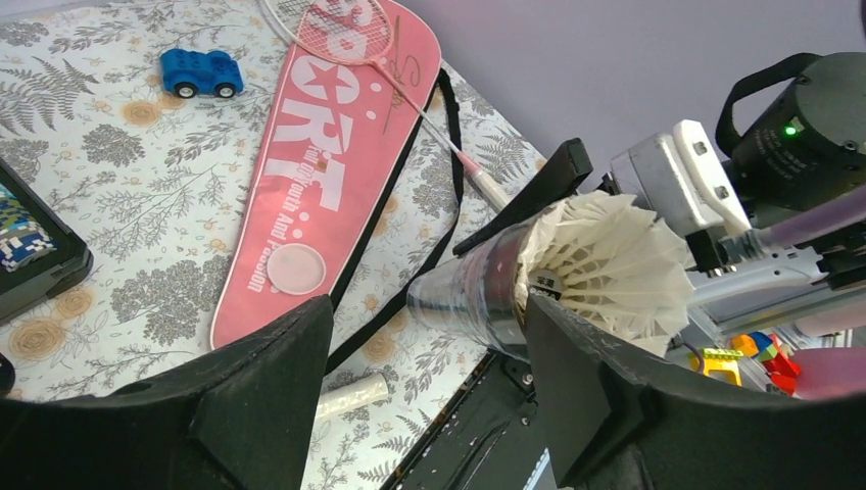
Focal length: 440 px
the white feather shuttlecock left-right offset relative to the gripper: 7 centimeters right
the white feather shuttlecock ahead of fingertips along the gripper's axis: 3 centimeters
